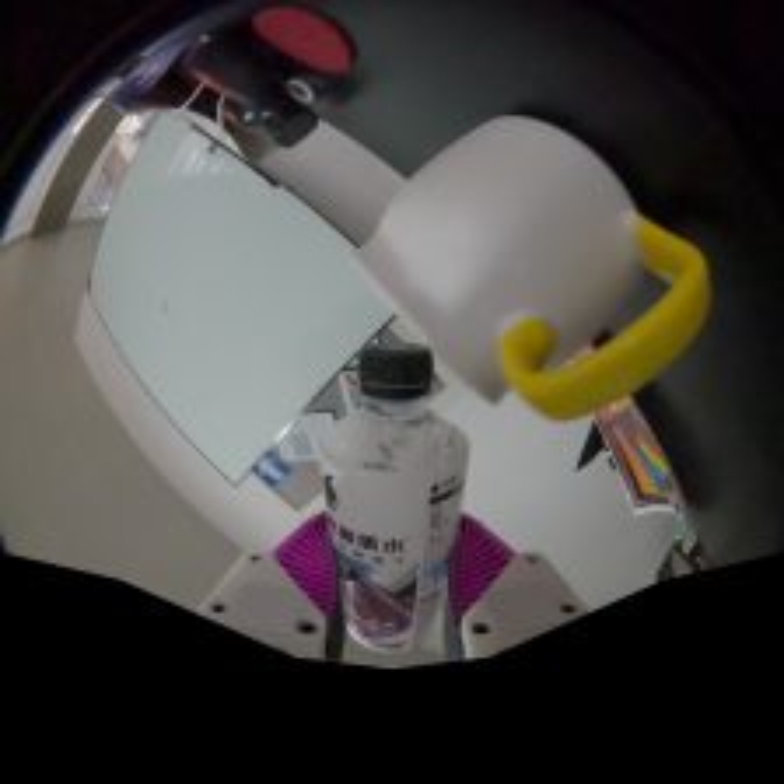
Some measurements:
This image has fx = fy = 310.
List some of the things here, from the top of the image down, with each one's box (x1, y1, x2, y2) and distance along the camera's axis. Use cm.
- white mug with yellow handle: [357, 116, 710, 420]; 6.2 cm
- white rectangular board: [91, 116, 392, 483]; 65.9 cm

